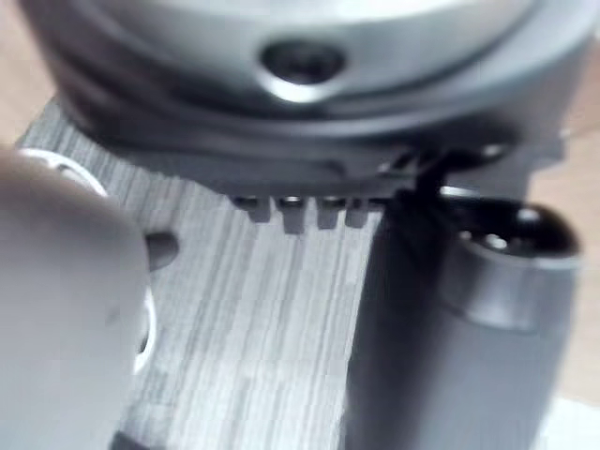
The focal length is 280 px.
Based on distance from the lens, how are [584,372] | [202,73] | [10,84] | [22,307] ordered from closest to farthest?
1. [202,73]
2. [22,307]
3. [10,84]
4. [584,372]

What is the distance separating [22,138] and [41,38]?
61.3 centimetres

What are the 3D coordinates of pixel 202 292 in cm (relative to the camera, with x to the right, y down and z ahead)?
(-22.4, 9.8, 56.6)

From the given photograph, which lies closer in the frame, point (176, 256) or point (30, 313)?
point (30, 313)

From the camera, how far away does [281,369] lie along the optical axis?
1.943 ft

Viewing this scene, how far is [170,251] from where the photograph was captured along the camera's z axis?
550mm

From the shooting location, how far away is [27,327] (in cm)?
11.9

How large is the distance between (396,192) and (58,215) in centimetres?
17.5

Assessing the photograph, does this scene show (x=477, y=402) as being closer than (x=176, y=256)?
Yes

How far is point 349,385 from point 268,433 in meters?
0.613

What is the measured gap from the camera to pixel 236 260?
0.595 meters

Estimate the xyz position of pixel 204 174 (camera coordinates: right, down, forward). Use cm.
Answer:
(-2.5, -1.6, 6.5)

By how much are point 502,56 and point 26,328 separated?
7.19 inches

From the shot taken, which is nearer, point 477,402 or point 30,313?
point 477,402

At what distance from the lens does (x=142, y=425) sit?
0.502 metres

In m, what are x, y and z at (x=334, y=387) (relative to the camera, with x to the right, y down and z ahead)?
(0.046, 0.318, 0.621)

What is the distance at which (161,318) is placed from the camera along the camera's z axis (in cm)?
53.6

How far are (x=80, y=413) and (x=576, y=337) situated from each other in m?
0.655

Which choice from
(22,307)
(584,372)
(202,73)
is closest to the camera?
(202,73)

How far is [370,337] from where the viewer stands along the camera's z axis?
6.4cm

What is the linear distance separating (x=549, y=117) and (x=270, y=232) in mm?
594

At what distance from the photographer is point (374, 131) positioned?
50mm

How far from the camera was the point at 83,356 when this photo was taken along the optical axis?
142 millimetres
